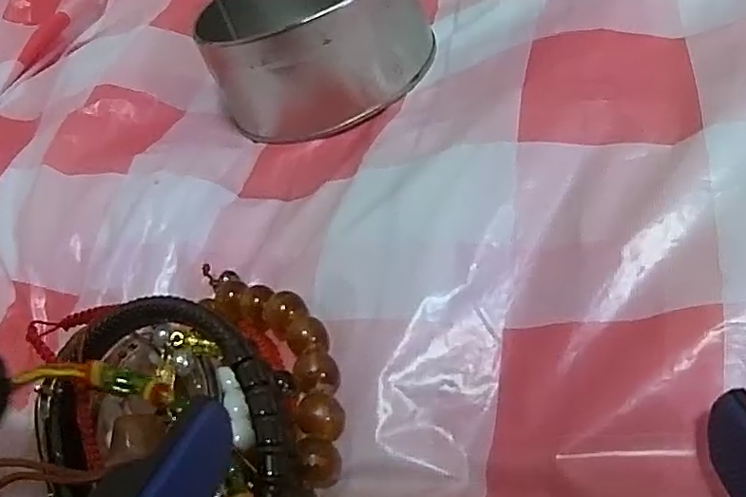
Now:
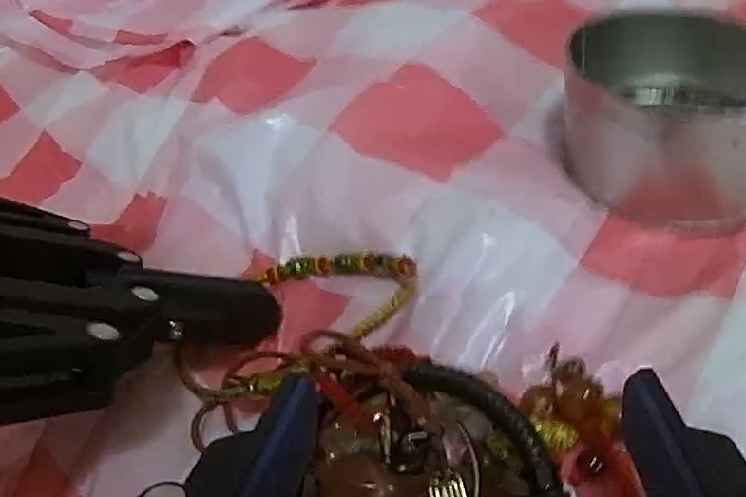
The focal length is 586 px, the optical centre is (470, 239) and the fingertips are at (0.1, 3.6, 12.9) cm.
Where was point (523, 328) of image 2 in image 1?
[187, 262]
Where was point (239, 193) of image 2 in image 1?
out of view
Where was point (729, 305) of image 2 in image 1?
[352, 179]
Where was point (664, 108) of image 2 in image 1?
[271, 36]
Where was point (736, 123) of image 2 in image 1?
[319, 20]
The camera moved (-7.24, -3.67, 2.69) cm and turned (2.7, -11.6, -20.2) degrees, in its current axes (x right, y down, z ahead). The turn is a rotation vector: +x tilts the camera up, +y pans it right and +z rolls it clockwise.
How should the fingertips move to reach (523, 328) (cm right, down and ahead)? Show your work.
Match in image 1: (187, 262)
Lens distortion: too large to triangulate
Depth by eye: about 17.4 cm
Right of the camera = (x - centre x) * depth / focal length = (523 - 470) * 17.4 / 586 = 1.6 cm
Down from the camera = (y - centre y) * depth / focal length = (328 - 239) * 17.4 / 586 = 2.6 cm
Offset = (right, down, depth) - fingertips = (1.6, 2.6, 17.4) - (0.1, 3.6, 12.9) = (1.5, -1.0, 4.5) cm
Between the fingers? no
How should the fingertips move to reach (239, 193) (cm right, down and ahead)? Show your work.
Match in image 1: out of view, so can't triangulate
Depth by eye: about 21.7 cm
Right of the camera: about -9.0 cm
Down from the camera: about -1.8 cm
Offset = (right, down, depth) - fingertips = (-9.0, -1.8, 21.7) - (0.1, 3.6, 12.9) = (-9.1, -5.4, 8.8) cm
Between the fingers? no
